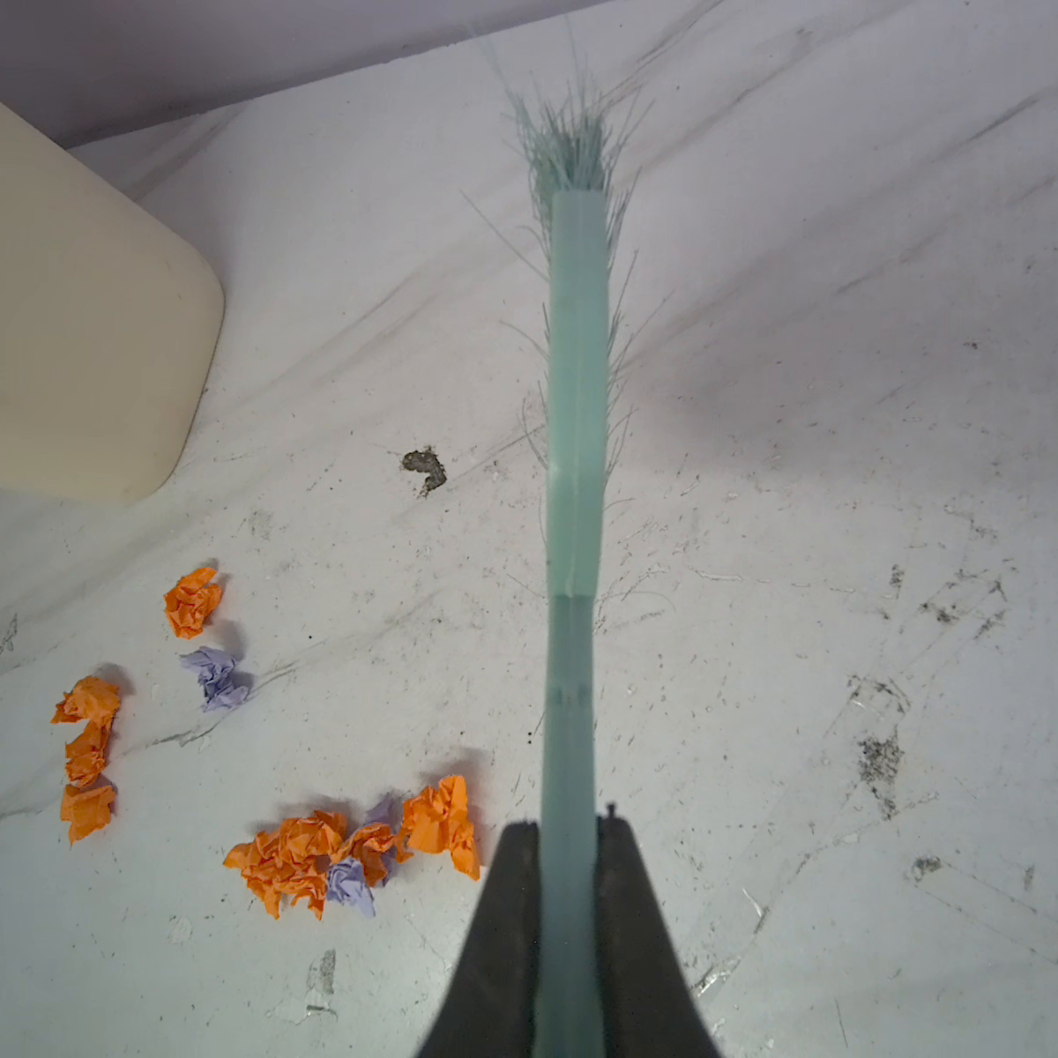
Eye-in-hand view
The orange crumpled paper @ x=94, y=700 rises 2.2 centimeters from the work surface.
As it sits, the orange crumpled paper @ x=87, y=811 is 1.5 centimeters tall.
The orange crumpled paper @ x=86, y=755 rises 1.5 centimeters from the work surface.
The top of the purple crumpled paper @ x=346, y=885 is 2.8 centimeters above the work surface.
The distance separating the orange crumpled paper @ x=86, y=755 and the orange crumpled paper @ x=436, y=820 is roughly 25.7 centimeters.
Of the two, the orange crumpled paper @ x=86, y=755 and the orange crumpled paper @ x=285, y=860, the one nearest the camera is the orange crumpled paper @ x=285, y=860.
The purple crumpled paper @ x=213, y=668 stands 2.3 centimeters high.
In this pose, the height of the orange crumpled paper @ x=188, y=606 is 1.7 centimeters.
